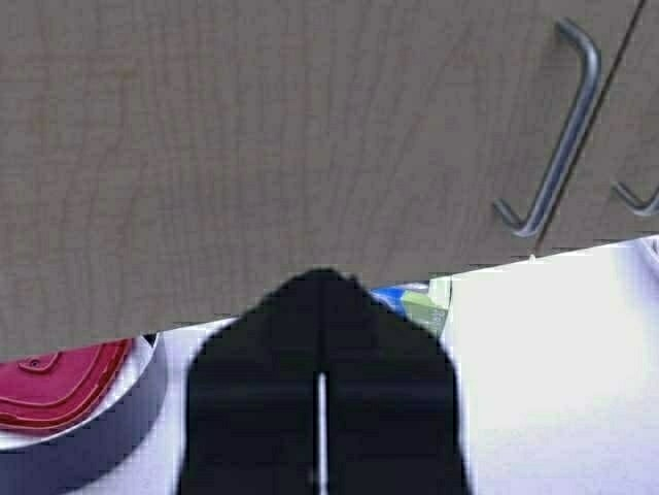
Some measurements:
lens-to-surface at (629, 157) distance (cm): 40.3
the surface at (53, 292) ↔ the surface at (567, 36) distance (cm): 26.4
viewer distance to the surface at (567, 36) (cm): 31.8
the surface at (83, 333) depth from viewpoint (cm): 33.0
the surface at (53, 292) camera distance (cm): 30.8
